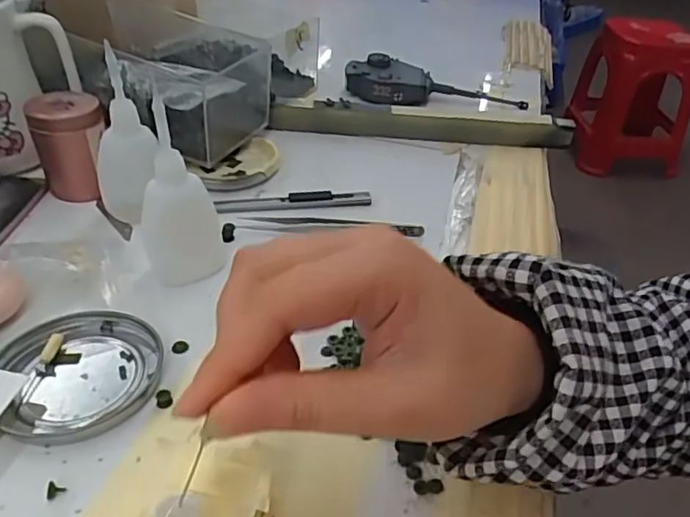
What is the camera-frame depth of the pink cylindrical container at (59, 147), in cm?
40.7
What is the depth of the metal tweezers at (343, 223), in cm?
41.6
